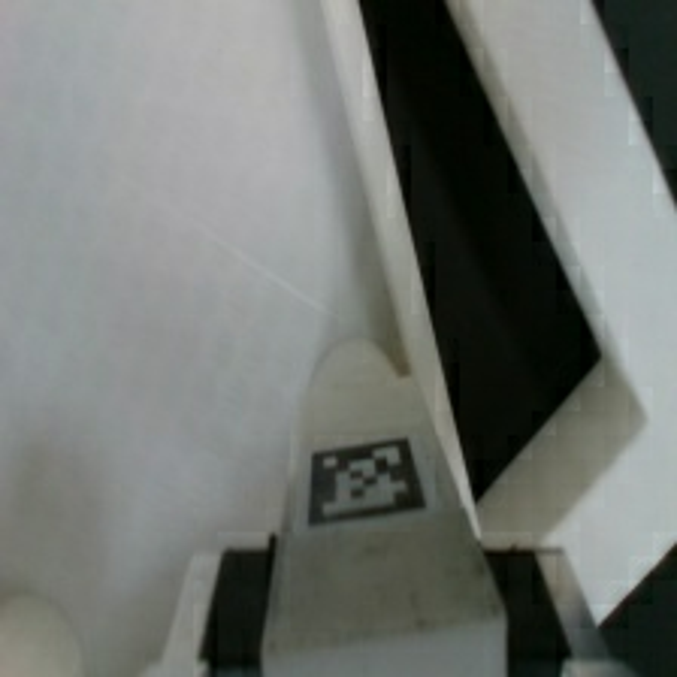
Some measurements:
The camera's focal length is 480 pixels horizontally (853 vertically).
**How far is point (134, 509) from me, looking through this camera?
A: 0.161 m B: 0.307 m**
A

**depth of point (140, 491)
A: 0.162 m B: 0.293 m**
A

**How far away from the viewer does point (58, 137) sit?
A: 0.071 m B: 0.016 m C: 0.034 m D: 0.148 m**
D

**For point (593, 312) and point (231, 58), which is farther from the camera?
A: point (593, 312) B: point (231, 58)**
B

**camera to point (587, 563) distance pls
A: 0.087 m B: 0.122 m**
B

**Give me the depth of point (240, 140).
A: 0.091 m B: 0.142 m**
B

